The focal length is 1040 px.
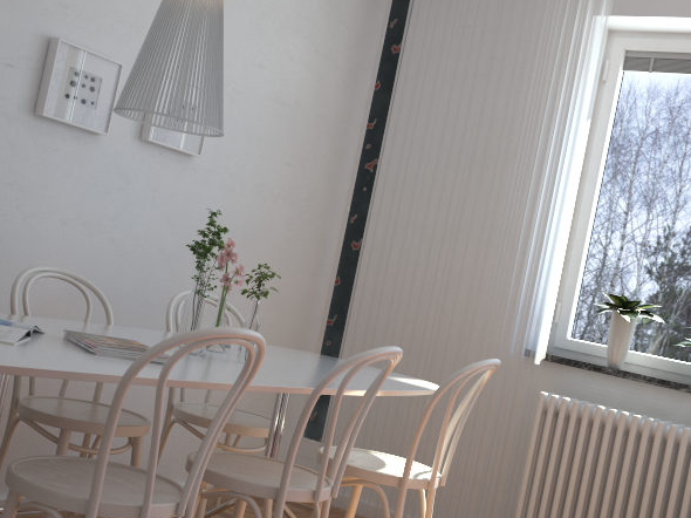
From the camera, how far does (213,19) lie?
105 inches

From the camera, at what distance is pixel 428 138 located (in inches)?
194

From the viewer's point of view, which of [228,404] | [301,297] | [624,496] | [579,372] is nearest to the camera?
[228,404]

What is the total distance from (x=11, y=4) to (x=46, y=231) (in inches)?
31.1

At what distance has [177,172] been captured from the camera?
418 centimetres

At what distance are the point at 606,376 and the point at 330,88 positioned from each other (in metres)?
1.84

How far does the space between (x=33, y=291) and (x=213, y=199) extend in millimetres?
976

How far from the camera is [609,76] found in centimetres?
479

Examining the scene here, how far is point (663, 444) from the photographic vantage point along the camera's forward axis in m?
4.06

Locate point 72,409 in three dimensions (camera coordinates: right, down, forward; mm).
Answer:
(-834, 459, 3155)

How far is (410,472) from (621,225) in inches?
80.6

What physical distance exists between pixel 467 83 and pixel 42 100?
208 cm

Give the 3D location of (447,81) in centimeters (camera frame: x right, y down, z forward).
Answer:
(48, -84, 490)

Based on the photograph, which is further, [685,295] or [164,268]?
[685,295]

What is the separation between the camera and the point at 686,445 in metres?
3.97

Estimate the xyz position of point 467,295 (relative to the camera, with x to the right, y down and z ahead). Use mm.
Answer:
(552, 166, 4695)

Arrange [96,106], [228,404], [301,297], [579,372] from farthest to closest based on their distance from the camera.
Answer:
[301,297] → [579,372] → [96,106] → [228,404]

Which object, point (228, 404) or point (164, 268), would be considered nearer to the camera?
point (228, 404)

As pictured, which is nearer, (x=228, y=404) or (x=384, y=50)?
(x=228, y=404)

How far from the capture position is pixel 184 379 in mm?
2312

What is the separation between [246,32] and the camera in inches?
173

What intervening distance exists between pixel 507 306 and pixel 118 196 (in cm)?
176

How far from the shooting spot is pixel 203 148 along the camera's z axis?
13.8 feet
